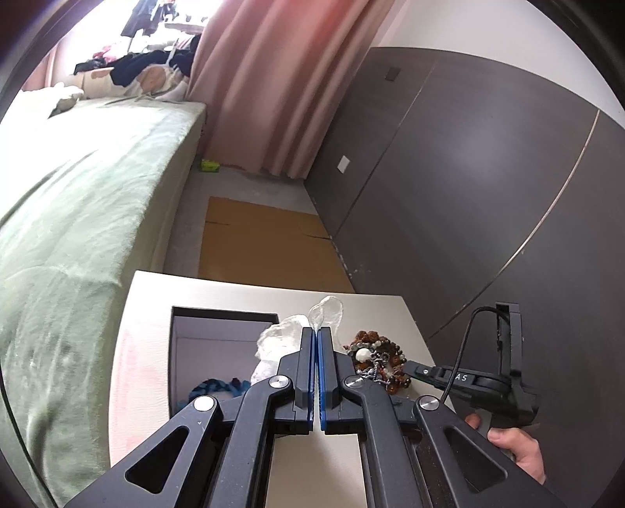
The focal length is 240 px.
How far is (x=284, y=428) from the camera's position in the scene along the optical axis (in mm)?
68

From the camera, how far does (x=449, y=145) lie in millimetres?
656

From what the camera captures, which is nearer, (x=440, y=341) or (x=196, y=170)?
(x=440, y=341)

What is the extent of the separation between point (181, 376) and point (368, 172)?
110.5cm

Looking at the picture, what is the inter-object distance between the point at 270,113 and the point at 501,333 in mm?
1465

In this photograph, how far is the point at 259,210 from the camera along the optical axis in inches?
49.06

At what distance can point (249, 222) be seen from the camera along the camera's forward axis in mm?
1141

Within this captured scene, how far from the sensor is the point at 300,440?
0.646 feet

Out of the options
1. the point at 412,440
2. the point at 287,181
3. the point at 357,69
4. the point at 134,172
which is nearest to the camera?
the point at 412,440

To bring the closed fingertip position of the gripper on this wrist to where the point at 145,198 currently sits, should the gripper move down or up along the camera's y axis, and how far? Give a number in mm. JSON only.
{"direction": "up", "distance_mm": 172}

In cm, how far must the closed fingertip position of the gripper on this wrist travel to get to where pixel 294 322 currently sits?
1.9

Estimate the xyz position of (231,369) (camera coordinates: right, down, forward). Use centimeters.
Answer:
(-8.4, 10.0, 22.1)

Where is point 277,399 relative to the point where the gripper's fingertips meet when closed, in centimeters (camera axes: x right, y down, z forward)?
(-1.3, 1.0, -5.6)

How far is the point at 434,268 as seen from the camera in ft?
2.36

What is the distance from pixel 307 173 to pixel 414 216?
40.17 inches

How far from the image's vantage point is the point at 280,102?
113.0 cm

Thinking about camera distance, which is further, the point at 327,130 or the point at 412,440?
the point at 327,130

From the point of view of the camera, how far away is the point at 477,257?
22.78 inches

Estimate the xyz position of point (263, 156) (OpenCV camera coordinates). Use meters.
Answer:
(-0.320, -0.728, 1.380)

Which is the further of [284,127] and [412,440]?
[284,127]

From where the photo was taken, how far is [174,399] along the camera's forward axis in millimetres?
147

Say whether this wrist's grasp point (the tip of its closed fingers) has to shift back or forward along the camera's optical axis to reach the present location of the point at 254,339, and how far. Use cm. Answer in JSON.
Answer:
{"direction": "forward", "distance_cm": 11.9}

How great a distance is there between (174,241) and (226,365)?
82.6 cm

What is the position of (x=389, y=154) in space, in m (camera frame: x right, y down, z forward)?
(0.330, -0.515, 0.928)

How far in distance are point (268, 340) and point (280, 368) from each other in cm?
4.8

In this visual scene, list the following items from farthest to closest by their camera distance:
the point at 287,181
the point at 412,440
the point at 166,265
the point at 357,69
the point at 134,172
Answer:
the point at 287,181
the point at 357,69
the point at 166,265
the point at 134,172
the point at 412,440

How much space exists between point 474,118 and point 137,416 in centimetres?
103.1
